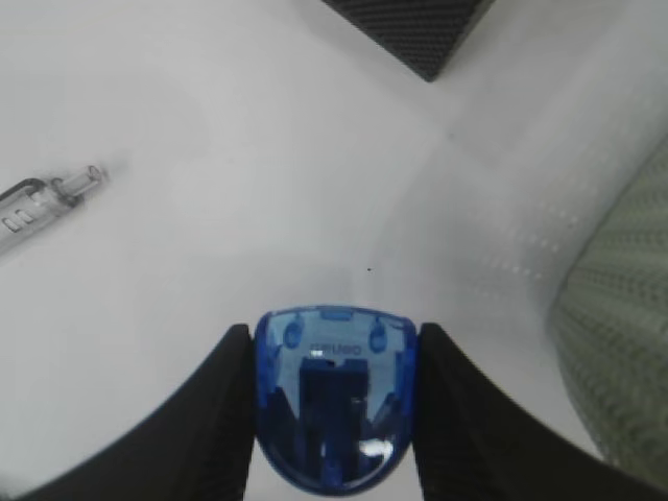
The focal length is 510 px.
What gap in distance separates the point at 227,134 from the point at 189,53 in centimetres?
2.8

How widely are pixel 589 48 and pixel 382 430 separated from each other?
130 millimetres

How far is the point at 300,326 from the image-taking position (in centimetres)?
11.1

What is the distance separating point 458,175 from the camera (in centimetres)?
16.2

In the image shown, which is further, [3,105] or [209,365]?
[3,105]

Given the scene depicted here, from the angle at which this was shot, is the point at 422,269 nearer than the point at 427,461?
No

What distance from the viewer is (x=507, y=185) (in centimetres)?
16.1

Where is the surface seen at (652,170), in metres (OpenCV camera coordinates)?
(0.095, -0.018, 0.155)

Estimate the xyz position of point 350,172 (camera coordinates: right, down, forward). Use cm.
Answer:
(0.5, -1.9, 16.3)

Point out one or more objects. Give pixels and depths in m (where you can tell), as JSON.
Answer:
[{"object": "blue pencil sharpener", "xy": [335, 392], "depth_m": 0.110}, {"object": "basket wall", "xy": [615, 346]}]

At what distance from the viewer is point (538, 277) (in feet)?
0.532

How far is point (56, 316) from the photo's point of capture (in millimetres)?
169

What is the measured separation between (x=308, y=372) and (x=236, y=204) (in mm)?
72

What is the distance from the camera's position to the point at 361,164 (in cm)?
16.3

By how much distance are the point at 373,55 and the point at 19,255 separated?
131mm

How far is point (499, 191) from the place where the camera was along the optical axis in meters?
0.162

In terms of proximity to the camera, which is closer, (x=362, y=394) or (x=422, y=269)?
(x=362, y=394)

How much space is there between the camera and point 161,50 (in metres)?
0.164
